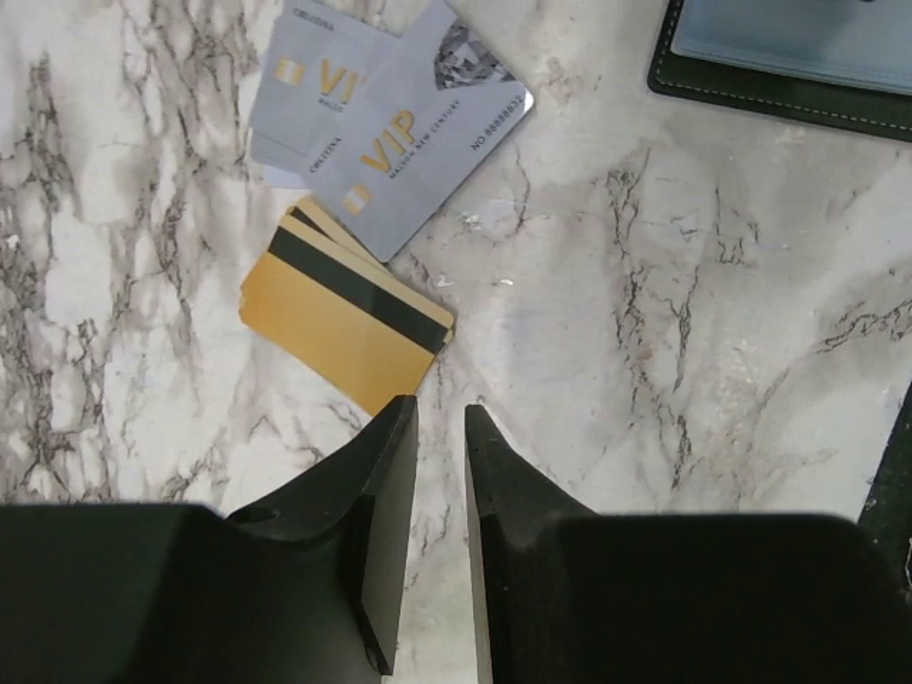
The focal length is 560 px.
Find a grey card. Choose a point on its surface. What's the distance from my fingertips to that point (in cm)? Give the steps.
Where the fingertips would meet: pixel (435, 419), depth ≈ 14.9 cm
Grey card: pixel (438, 106), depth ≈ 21.0 cm
Ahead = object depth - fingertip depth = 21.0 - 14.9 = 6.1 cm
Right of the fingertips ≈ -0.2 cm
Down from the fingertips ≈ -11.0 cm
Distance = √(ahead² + right² + down²) = √(6.1² + (-0.2)² + (-11.0)²) = 12.6 cm
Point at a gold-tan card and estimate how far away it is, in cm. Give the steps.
Location: (365, 331)
Opposite edges: (255, 265), (425, 373)
Apparent size = √((425 - 255)² + (373 - 265)²) = 201 px
True size ≈ 8.8 cm
Distance from the camera = focal length × true size / apparent size = 560 × 8.8 / 201 = 24.5 cm
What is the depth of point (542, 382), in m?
0.23
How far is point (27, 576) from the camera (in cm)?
3.1
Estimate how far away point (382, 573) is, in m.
0.09
